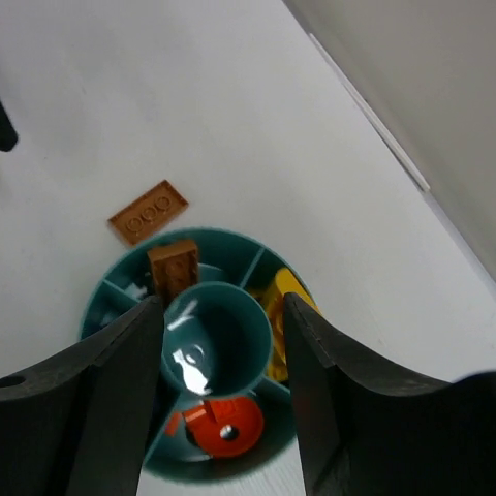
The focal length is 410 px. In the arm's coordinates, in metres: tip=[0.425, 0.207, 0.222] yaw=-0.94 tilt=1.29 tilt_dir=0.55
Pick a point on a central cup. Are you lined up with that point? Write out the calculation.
Central cup: pixel (218, 335)
Where the gripper would land if it went straight down: (178, 354)
Gap right in the image ~ 0.026 m
Gap up in the image ~ 0.013 m
Image right, in the arm's axes = (cos(yaw), sin(yaw)) = (cos(-0.94), sin(-0.94)) = (0.590, -0.808)
Image up, in the arm's axes = (-sin(yaw), cos(yaw)) = (0.808, 0.590)
Move = gap right * image right + gap up * image up = 0.026 * (0.590, -0.808) + 0.013 * (0.808, 0.590) = (0.026, -0.013) m
New position = tip + move = (0.425, 0.207) + (0.026, -0.013) = (0.451, 0.194) m
Distance to move = sqrt(0.026**2 + (-0.013)**2) = 0.029 m
Lined up (within 0.02 m)? 0.029 >= 0.02, so no
